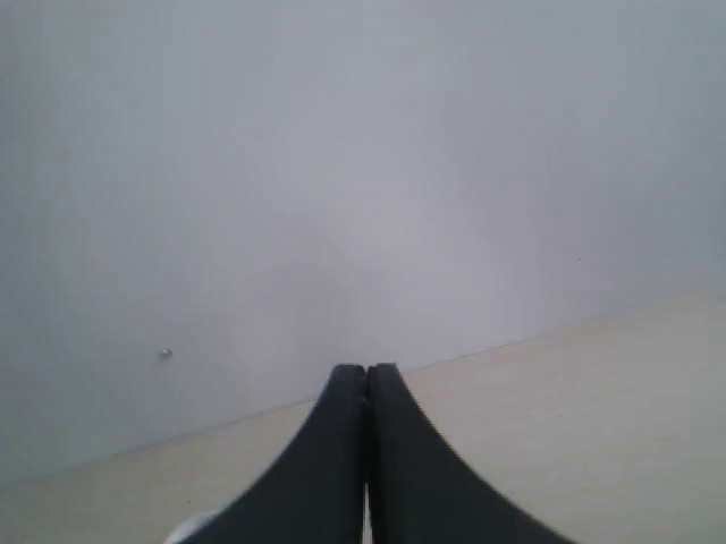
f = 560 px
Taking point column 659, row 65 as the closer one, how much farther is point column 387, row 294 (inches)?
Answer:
5 in
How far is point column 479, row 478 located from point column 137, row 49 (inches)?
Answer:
27 in
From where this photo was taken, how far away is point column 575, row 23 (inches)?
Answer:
23 in
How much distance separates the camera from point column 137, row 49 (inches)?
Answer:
26 in
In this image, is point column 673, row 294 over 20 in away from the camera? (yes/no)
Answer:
yes
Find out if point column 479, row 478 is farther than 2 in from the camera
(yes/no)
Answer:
yes
